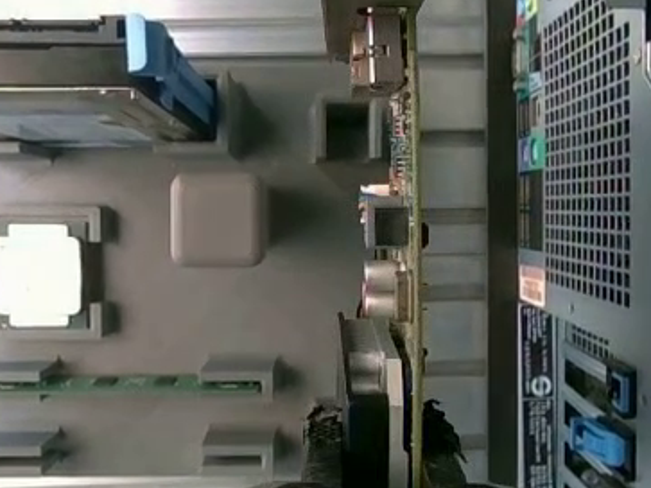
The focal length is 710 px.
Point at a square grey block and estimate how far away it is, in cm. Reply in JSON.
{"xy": [216, 205], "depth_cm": 21.7}
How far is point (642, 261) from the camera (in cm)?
21.5
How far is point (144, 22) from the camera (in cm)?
19.6
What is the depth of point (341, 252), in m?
0.36
